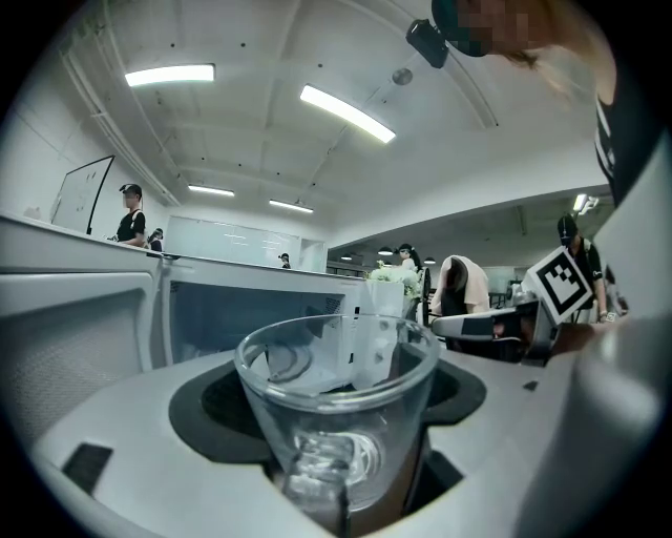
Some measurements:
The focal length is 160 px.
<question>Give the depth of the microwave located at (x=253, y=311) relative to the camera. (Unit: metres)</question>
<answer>0.437</answer>
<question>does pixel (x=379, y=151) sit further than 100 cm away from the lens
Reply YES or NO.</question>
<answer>YES.</answer>
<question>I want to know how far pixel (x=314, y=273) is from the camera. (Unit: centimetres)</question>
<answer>26.0</answer>
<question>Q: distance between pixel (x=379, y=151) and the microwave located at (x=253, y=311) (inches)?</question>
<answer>149.7</answer>
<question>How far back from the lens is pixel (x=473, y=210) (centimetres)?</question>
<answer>184.2</answer>
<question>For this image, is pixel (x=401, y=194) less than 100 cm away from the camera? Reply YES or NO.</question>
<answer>NO.</answer>
